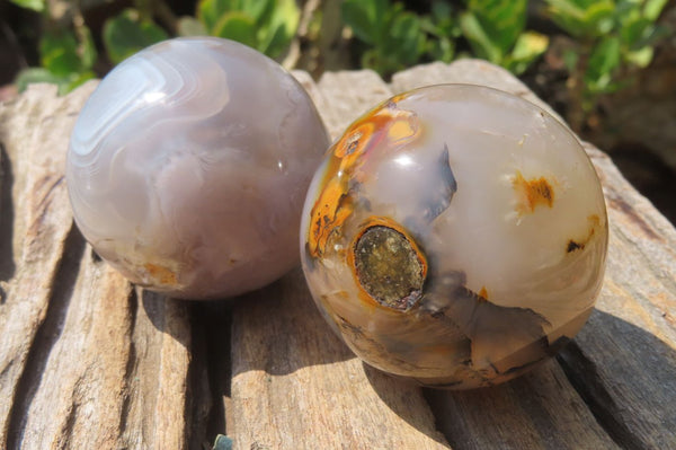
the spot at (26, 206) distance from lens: 12.5 in.
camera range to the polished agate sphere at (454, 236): 8.5 in.
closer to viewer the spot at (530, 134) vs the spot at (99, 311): The spot at (530, 134).
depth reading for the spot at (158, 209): 9.9 in.
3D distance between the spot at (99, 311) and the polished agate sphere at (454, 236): 4.2 in.
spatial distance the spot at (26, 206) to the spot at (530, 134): 6.2 in.
